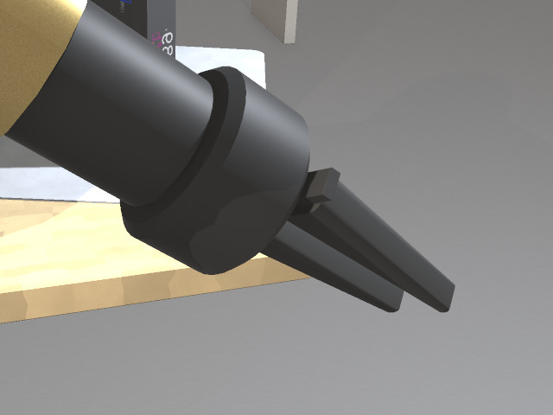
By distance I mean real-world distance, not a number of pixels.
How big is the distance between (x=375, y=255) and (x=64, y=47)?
0.165m

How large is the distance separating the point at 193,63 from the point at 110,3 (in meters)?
0.284

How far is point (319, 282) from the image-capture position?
1670 millimetres

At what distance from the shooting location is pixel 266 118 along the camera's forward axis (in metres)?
0.339

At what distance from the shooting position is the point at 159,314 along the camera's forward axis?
1546mm

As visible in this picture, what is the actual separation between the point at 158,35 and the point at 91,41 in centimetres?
39.8

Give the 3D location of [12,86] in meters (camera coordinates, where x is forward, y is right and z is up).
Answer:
(0.283, -0.088, 0.041)

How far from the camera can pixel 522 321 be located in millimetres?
1598

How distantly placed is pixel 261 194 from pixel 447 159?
1929 mm

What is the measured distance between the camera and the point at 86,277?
58.6cm

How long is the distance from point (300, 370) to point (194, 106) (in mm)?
1150

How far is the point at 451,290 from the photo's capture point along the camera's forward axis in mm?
423

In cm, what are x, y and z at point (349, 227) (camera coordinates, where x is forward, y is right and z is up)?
(36.1, 3.1, -0.9)

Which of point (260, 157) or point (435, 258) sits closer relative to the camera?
point (260, 157)

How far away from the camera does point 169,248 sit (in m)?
0.347

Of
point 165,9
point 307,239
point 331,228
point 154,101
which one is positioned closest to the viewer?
point 154,101

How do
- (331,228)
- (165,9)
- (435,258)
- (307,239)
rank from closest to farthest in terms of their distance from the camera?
(331,228)
(307,239)
(165,9)
(435,258)

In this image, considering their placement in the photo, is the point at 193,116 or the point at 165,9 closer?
the point at 193,116

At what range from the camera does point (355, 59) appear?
2.858 meters

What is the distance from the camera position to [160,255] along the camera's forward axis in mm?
616

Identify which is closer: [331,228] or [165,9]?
[331,228]

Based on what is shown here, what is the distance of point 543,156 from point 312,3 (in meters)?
1.478

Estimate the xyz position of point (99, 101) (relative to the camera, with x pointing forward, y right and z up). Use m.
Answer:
(0.307, -0.064, 0.038)
